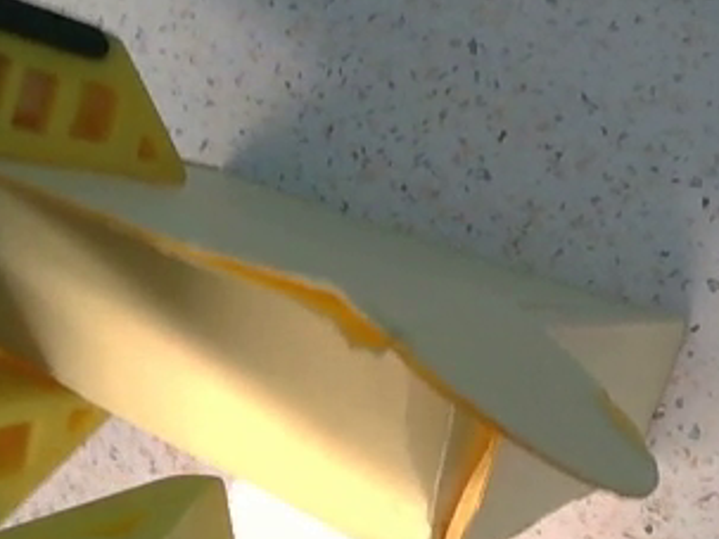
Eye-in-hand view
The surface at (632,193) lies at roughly 236mm from the camera.
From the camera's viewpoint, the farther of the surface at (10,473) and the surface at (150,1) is the surface at (150,1).
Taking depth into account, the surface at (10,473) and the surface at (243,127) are 147mm apart.
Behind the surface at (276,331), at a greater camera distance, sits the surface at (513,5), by 117mm.
